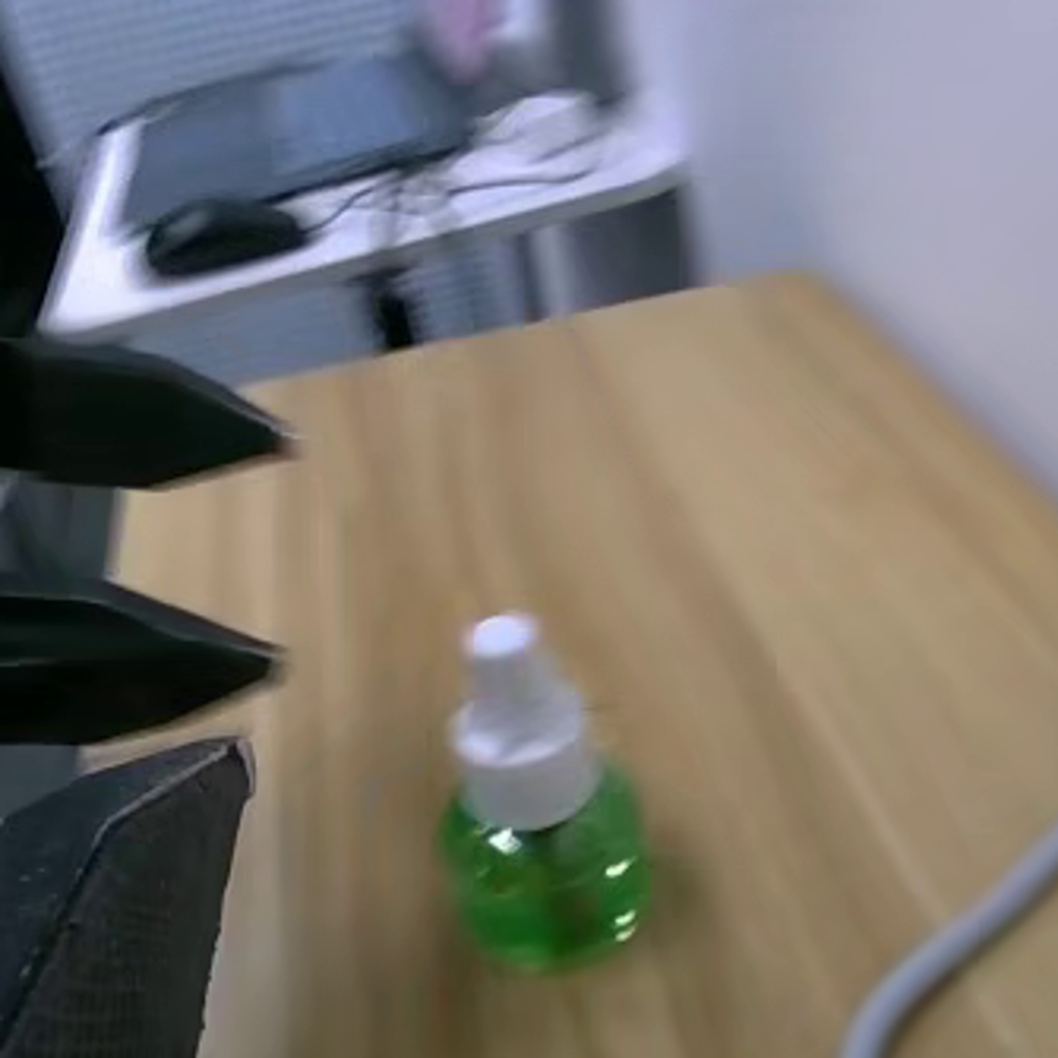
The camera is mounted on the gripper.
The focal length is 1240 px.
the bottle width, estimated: 3.7 centimetres.
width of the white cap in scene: 2.6 centimetres.
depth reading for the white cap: 23.6 centimetres.
